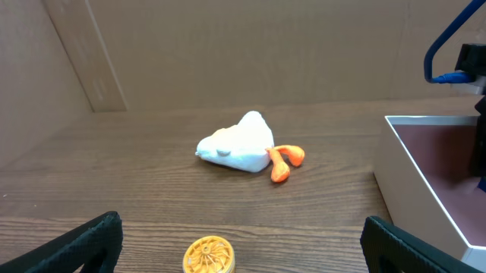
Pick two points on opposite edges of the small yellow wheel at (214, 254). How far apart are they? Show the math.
Physical size ≈ 5.0 cm
Edge pixels: (184, 254), (234, 254)
Size in pixels = 234 - 184 = 50 px
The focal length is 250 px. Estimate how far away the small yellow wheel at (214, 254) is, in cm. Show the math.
Depth = focal length × physical size / size in pixels = 250 × 5.0 / 50 = 25.0 cm
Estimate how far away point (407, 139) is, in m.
0.31
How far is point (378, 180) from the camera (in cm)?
33.3
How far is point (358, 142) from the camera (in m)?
0.43
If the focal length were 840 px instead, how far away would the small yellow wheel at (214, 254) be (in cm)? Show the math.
Depth = focal length × physical size / size in pixels = 840 × 5.0 / 50 = 84.0 cm
